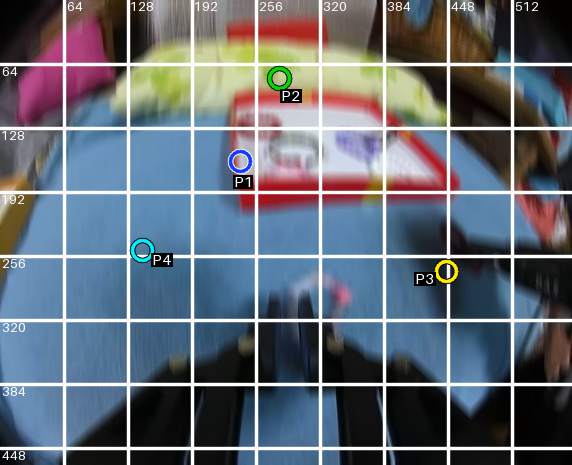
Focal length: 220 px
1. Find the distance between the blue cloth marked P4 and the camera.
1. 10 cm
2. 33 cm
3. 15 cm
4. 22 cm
3
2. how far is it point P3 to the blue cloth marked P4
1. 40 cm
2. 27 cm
2
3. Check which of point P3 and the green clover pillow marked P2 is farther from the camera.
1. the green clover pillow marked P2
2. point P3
1
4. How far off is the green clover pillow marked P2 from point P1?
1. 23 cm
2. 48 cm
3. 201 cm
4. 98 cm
1
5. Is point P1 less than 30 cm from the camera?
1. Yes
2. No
1
